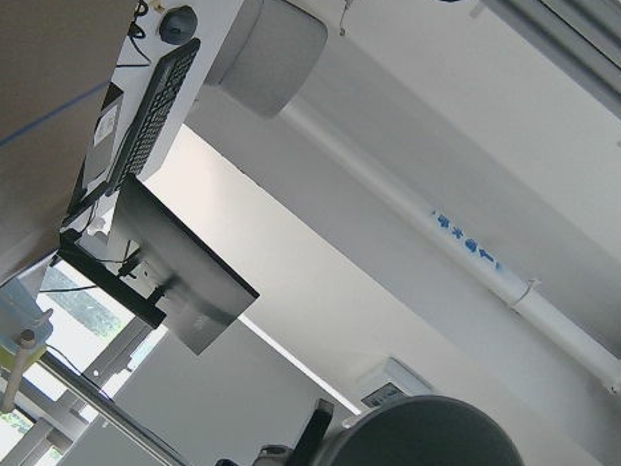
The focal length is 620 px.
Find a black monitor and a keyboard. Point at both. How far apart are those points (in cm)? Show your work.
Black monitor: pixel (173, 275), depth ≈ 121.5 cm
Keyboard: pixel (173, 67), depth ≈ 126.3 cm
Gap across the image ≈ 42.6 cm
Depth gap = 126.3 - 121.5 = 4.8 cm
Straight-line distance = √(gap across the image² + depth gap²) = √(42.6² + 4.8²) = 42.9 cm
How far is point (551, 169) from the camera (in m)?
2.571
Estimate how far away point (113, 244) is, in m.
1.320
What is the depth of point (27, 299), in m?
0.751
